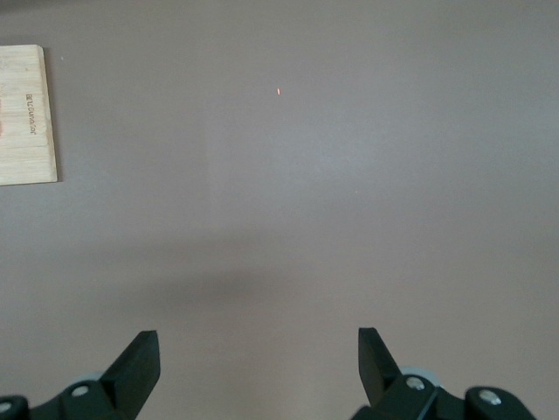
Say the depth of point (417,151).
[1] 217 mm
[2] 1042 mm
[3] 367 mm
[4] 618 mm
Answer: [4] 618 mm
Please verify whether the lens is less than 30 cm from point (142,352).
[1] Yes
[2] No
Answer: [1] Yes
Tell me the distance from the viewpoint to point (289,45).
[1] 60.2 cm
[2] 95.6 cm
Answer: [1] 60.2 cm
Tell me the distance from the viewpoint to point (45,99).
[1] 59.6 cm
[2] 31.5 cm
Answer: [1] 59.6 cm
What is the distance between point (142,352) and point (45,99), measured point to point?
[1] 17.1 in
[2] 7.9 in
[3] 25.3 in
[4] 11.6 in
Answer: [3] 25.3 in
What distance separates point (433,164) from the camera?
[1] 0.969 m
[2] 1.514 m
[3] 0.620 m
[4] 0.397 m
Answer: [3] 0.620 m
